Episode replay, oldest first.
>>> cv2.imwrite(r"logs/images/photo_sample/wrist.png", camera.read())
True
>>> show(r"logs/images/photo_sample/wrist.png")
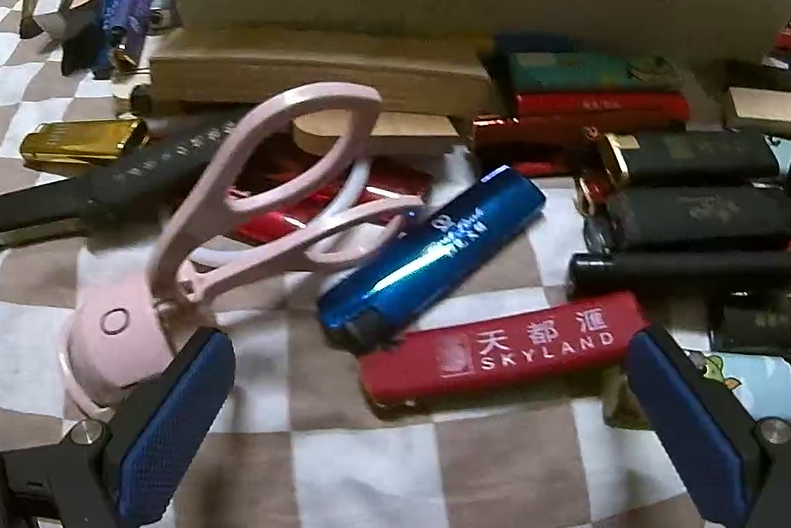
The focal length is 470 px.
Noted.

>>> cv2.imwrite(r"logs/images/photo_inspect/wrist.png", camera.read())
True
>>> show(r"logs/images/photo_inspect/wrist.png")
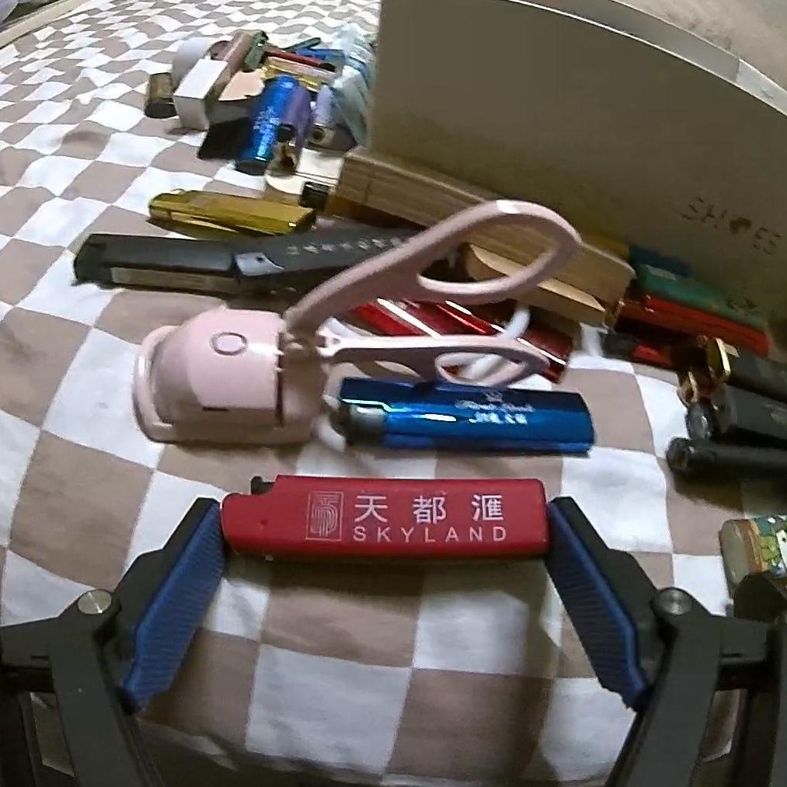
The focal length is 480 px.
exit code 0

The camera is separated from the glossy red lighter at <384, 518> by eleven centimetres.
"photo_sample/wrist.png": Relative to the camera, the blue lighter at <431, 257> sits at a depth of fourteen centimetres.
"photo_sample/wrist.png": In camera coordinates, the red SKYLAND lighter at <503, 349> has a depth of twelve centimetres.
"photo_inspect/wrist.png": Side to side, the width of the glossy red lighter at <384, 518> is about two centimetres.
